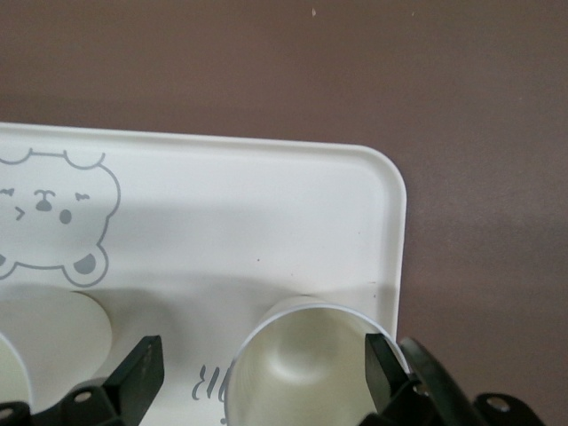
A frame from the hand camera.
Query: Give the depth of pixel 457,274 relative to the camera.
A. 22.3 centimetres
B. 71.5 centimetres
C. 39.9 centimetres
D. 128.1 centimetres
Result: A. 22.3 centimetres
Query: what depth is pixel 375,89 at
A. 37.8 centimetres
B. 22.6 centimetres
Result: B. 22.6 centimetres
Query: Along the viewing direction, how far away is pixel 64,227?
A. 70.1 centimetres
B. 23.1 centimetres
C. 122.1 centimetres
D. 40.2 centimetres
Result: B. 23.1 centimetres
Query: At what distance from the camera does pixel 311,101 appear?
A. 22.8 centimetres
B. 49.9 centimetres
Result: A. 22.8 centimetres
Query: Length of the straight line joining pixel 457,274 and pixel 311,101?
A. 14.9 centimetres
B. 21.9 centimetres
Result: A. 14.9 centimetres
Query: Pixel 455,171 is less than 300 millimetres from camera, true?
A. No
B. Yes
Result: B. Yes
